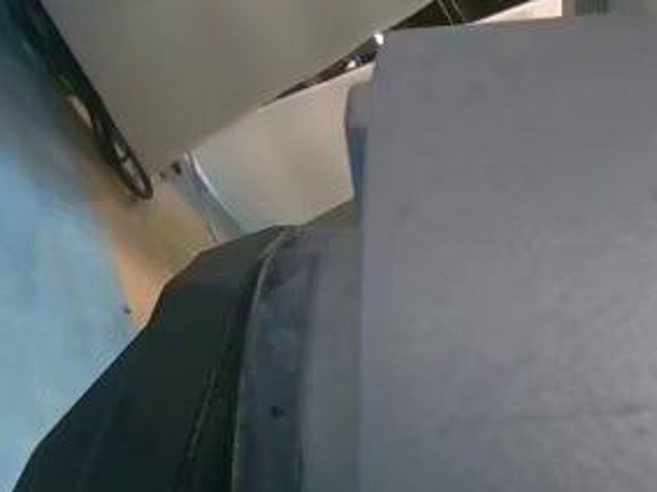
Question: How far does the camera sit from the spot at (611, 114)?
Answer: Depth: 6.9 centimeters.

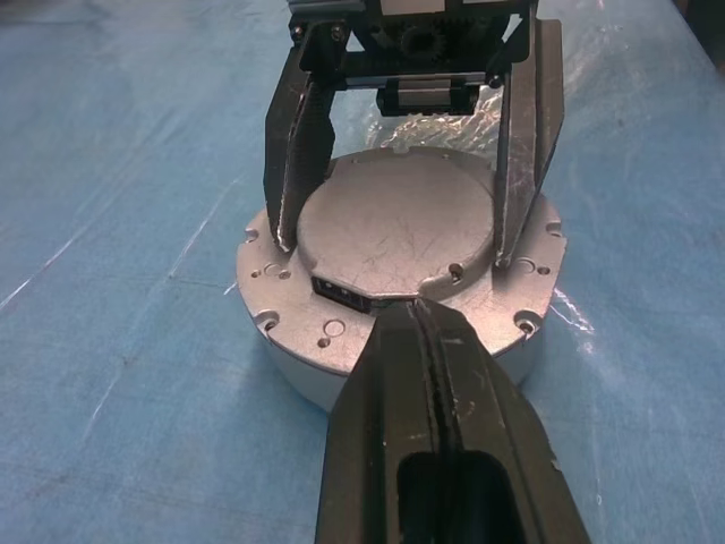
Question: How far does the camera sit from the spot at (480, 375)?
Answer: Depth: 6.7 centimeters.

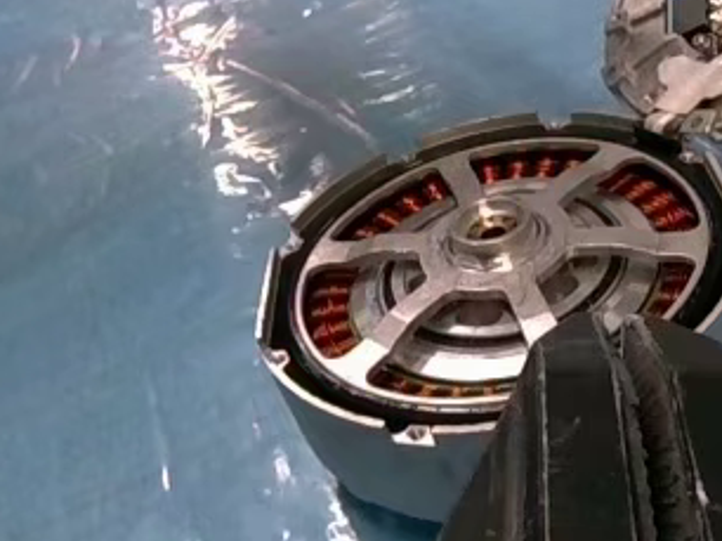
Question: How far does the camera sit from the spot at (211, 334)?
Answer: Depth: 22.8 centimeters.

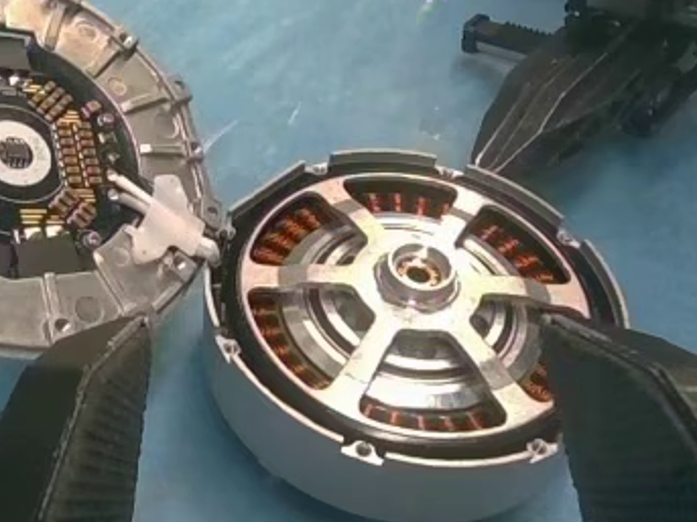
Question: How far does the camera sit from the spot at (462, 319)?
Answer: Depth: 17.6 centimeters.

